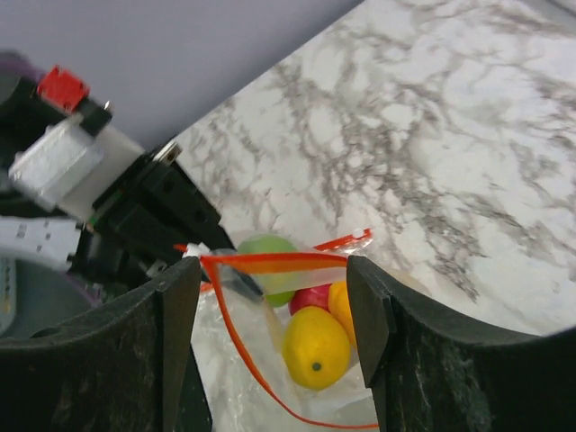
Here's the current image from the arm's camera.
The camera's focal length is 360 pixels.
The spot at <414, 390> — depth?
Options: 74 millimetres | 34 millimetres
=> 74 millimetres
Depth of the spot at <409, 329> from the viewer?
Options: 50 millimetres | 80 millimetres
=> 80 millimetres
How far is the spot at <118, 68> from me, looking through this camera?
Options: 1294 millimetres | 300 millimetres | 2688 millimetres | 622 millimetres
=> 622 millimetres
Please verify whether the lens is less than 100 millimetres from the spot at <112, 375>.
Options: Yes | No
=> Yes
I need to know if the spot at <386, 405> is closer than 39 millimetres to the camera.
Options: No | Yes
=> No
